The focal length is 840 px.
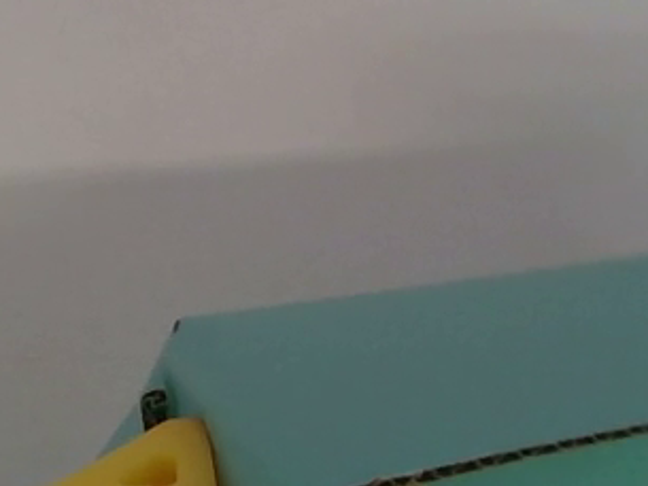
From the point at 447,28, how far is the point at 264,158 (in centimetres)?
9.2

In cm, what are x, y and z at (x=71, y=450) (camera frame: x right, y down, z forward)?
(-5.7, 4.6, 18.5)

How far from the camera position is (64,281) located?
0.650 ft

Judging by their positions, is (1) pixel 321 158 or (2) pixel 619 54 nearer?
(1) pixel 321 158

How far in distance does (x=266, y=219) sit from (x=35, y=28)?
84mm

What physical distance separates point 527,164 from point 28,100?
15.7cm

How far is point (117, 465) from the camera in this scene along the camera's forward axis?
0.08 m

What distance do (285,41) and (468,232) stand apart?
80 mm

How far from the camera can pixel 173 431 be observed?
0.09 meters

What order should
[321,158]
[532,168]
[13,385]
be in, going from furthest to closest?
[532,168] > [321,158] > [13,385]

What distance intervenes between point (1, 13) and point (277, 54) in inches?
3.26

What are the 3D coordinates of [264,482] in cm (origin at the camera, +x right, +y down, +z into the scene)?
(-0.6, 2.2, 7.9)

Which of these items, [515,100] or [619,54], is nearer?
[515,100]

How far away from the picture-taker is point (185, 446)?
0.09 m

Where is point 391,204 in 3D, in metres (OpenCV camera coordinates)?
(0.019, -0.011, 0.248)

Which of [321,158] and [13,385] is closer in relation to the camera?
[13,385]

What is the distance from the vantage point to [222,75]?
241mm

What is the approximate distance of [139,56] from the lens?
232mm

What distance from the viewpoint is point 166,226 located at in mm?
215

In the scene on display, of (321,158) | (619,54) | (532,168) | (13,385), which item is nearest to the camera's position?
(13,385)

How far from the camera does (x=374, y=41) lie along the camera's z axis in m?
0.27

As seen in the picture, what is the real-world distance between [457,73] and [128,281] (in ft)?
0.45

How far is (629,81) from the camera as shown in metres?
0.31
